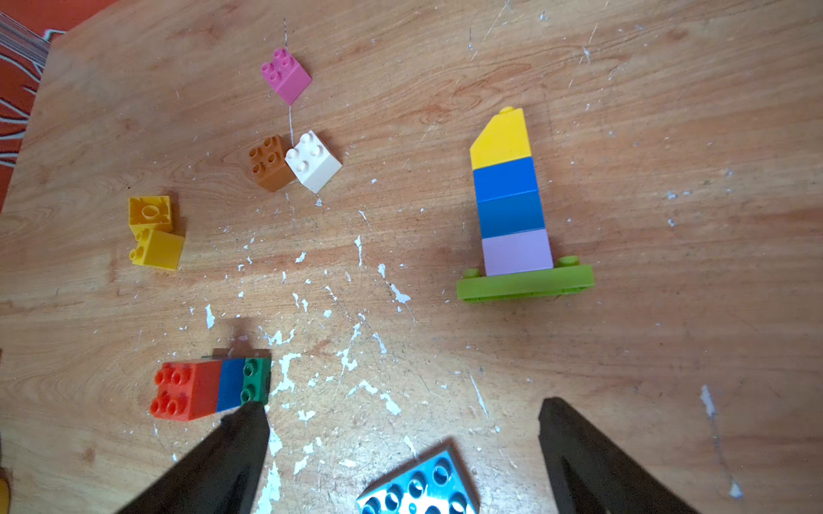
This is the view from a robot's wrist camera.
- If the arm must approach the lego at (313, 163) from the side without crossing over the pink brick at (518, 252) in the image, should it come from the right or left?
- Left.
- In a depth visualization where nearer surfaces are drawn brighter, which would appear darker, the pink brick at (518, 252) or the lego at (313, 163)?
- The lego.
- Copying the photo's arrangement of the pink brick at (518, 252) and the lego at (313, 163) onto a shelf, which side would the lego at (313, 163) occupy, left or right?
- Left.
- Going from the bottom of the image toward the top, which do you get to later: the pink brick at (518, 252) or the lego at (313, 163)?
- The lego.
